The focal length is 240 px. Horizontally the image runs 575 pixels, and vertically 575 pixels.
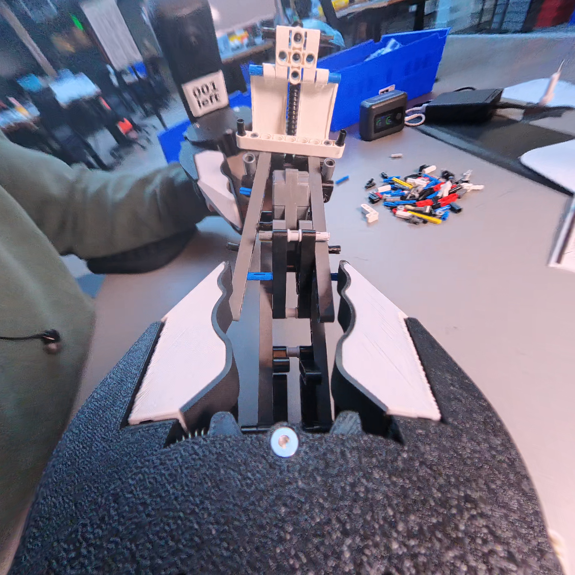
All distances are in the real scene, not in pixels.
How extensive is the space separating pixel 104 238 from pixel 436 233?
0.425m

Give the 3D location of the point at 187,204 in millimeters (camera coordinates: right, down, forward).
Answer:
(-137, -114, 330)

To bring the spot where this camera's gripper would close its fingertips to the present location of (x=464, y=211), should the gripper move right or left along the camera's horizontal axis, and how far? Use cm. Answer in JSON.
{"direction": "right", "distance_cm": 20.3}

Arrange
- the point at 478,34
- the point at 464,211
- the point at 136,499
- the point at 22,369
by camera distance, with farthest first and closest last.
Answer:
the point at 478,34
the point at 464,211
the point at 22,369
the point at 136,499

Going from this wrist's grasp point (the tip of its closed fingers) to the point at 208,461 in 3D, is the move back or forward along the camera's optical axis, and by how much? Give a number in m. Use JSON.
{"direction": "back", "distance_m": 0.104}

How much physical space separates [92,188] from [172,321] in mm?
342

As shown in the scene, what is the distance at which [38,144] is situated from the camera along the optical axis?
104.49 inches

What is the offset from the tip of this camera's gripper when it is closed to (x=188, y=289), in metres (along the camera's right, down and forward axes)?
(-0.125, 0.017, 0.152)

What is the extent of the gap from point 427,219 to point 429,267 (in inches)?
2.93

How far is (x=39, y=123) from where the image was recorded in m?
2.468

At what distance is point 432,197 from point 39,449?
46.7cm

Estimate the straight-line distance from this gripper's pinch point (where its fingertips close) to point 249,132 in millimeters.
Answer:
89

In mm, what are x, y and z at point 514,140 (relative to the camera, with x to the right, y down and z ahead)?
(329, -213, 349)

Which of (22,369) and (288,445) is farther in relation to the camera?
(22,369)

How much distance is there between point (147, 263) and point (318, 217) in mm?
299

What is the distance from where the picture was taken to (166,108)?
4588 millimetres

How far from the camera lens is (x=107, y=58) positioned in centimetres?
176.0

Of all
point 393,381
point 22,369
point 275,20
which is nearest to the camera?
point 393,381

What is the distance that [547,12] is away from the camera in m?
3.063

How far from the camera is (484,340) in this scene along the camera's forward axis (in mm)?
181

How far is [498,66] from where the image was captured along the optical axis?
2593mm

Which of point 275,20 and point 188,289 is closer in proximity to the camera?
point 188,289

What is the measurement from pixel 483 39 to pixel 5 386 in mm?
5763

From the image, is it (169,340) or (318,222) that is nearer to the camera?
(169,340)

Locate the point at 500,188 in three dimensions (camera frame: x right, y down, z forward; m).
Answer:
(0.255, -0.118, 0.288)

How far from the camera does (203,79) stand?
21.6 cm

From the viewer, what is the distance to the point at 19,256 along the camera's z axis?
24.5cm
